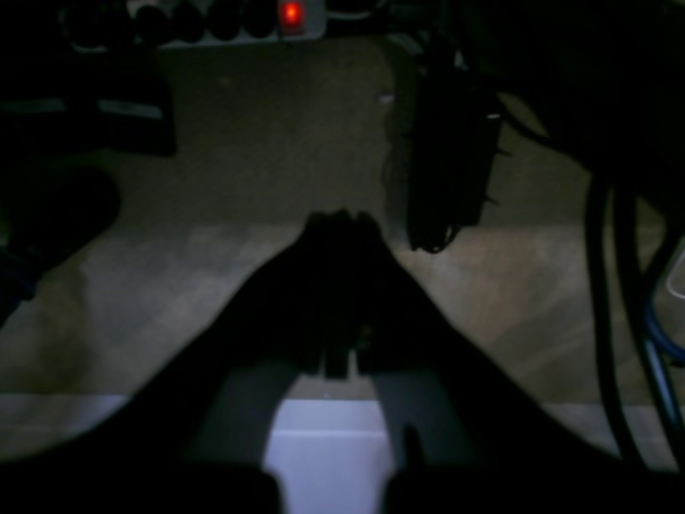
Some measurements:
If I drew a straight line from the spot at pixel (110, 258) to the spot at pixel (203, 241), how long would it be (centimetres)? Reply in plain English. I'd say 21.3 centimetres.
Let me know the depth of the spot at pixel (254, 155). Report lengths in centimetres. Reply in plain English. Depth: 63.2 centimetres.
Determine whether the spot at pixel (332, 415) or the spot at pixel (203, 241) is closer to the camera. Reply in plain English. Closer: the spot at pixel (203, 241)
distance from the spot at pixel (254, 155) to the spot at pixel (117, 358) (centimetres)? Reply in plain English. Close to 71.5 centimetres.
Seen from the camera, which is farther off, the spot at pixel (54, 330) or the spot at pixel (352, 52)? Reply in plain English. The spot at pixel (54, 330) lies farther out.
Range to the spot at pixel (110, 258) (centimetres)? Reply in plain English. 78.2 centimetres, roughly.
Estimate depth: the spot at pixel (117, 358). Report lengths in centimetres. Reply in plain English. 99.2 centimetres.
